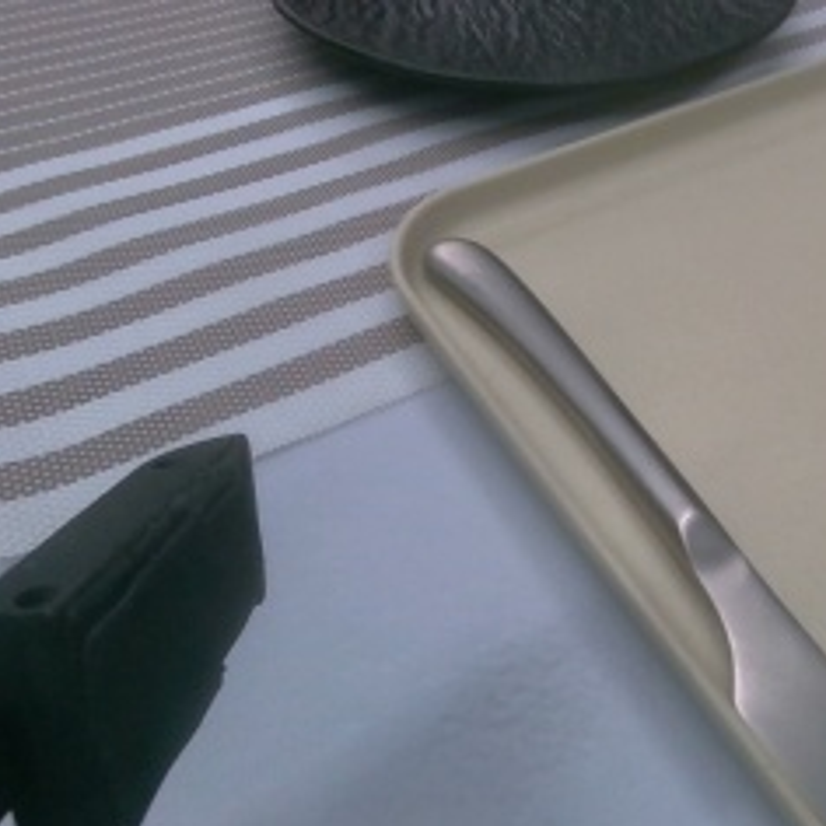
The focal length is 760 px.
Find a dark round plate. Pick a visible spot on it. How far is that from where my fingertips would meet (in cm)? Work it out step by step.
Where the fingertips would meet: at (579, 470), depth ≈ 11.4 cm
Dark round plate: at (474, 43), depth ≈ 28.2 cm
Ahead = object depth − fingertip depth = 28.2 − 11.4 = 16.8 cm
Right of the fingertips ≈ -2.5 cm
Down from the fingertips ≈ -14.8 cm
Straight-line distance = √(ahead² + right² + down²) = √(16.8² + (-2.5)² + (-14.8)²) = 22.5 cm
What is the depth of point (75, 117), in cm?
26.0
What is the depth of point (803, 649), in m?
0.151
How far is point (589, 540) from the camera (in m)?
0.154
